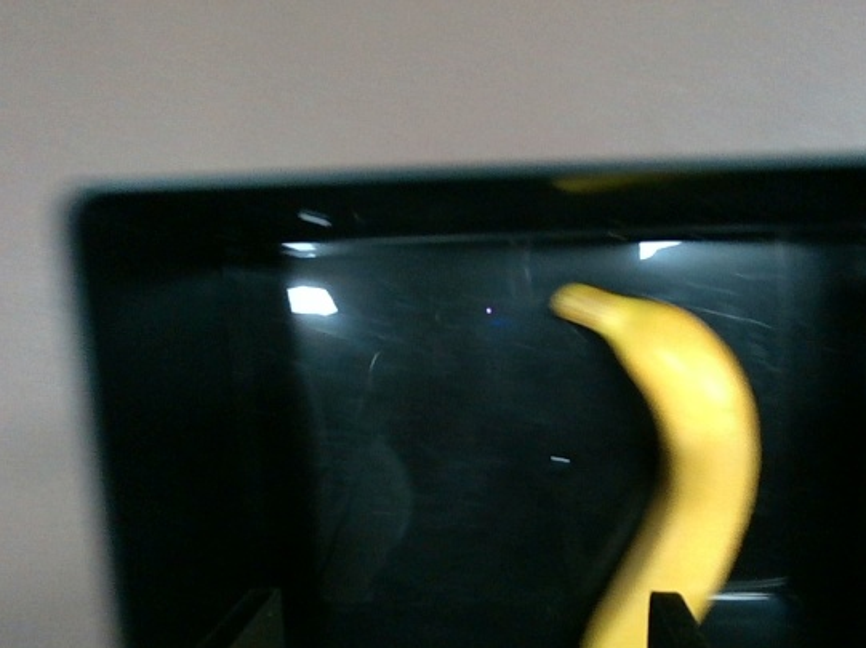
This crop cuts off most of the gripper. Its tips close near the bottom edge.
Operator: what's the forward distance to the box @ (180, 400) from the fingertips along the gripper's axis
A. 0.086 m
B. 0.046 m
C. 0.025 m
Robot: A.
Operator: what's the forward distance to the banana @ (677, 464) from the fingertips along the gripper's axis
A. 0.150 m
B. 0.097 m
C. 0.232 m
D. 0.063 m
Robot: B.
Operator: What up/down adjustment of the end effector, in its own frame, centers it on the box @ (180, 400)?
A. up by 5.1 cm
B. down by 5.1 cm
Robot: A.
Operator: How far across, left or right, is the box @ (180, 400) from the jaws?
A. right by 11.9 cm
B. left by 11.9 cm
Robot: B.
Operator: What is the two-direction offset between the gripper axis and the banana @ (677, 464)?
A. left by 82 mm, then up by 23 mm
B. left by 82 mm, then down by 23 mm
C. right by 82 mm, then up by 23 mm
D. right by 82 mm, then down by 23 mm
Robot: C.
